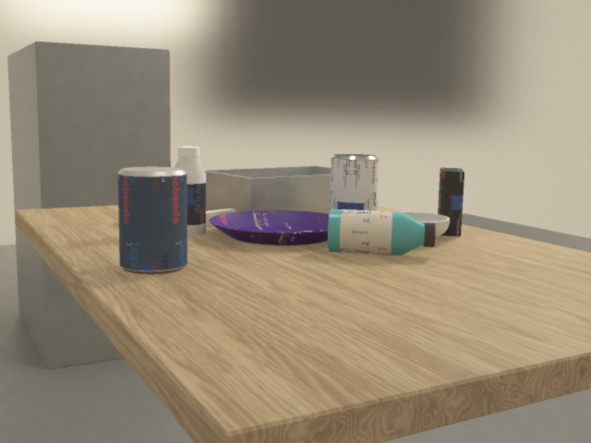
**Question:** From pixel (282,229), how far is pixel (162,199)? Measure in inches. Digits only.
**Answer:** 12

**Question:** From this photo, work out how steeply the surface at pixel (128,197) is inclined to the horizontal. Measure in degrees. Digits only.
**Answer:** 90

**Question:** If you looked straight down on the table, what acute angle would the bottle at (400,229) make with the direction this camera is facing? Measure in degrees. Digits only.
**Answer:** 81

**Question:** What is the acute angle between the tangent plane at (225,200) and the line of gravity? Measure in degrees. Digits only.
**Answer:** 0

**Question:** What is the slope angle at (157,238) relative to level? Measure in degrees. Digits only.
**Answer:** 90

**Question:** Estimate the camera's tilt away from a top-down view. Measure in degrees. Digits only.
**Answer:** 81

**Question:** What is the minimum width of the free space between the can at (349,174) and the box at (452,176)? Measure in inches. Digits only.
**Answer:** 4

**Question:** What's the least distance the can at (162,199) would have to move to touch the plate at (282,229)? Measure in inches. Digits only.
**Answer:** 5

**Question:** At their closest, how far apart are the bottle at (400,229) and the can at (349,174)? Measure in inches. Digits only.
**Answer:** 6

